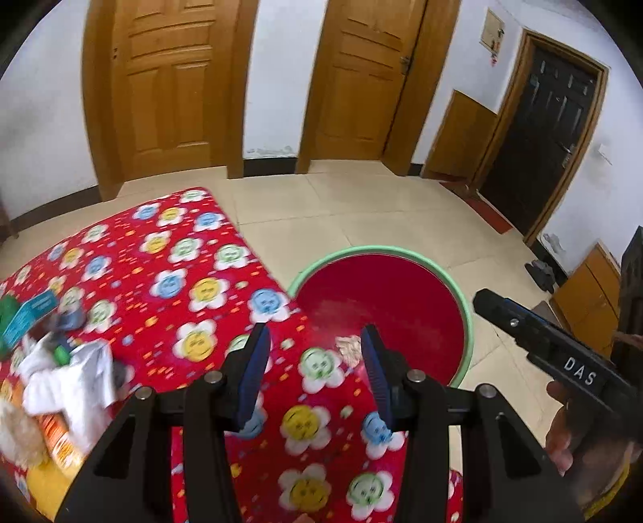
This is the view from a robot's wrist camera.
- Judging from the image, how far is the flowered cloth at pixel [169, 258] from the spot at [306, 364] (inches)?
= 7.3
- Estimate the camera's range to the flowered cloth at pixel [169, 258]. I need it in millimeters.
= 237
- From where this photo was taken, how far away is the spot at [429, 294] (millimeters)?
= 345
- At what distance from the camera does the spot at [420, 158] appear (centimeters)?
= 185.7
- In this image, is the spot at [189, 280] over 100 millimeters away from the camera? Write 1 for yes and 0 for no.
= 1
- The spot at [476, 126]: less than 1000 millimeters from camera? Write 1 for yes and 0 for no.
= 0
